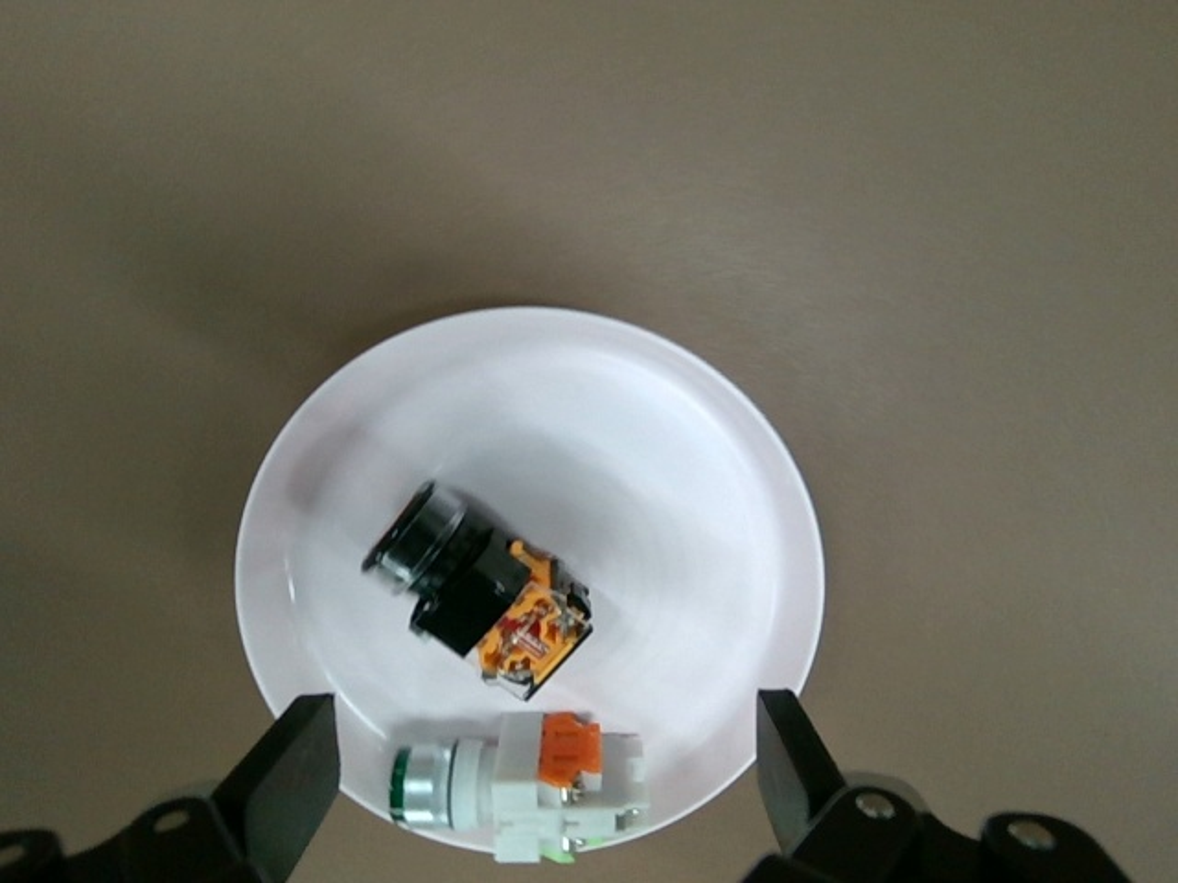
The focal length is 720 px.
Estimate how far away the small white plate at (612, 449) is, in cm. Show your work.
Real span ≈ 18.3 cm
Edges: (237, 547), (821, 586)
Span in pixels = √((821 − 237)² + (586 − 547)²) = 585 px
Distance from the camera = focal length × real span ÷ span in pixels = 720 × 18.3 ÷ 585 = 22.5 cm
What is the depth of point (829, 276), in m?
0.222
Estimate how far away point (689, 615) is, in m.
0.241
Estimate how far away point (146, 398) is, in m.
0.225
